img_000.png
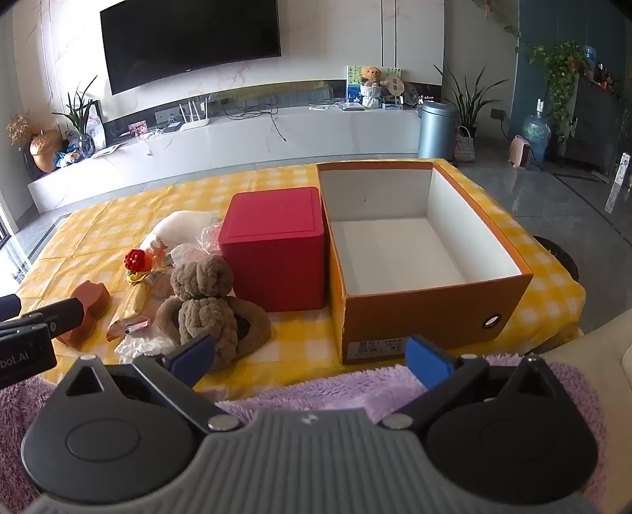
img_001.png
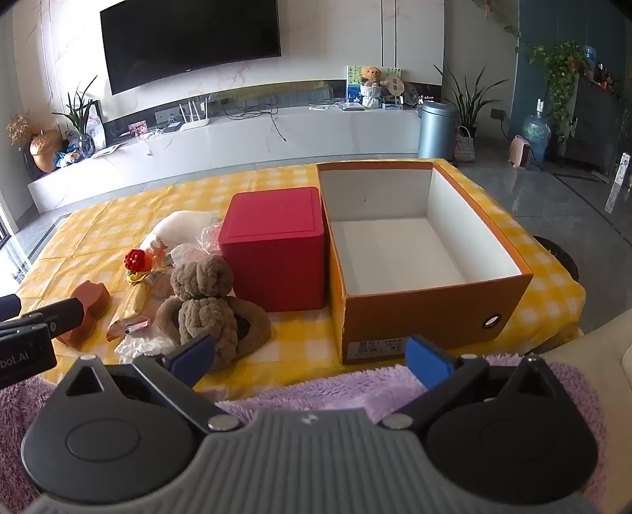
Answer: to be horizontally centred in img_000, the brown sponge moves right.
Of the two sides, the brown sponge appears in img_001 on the left.
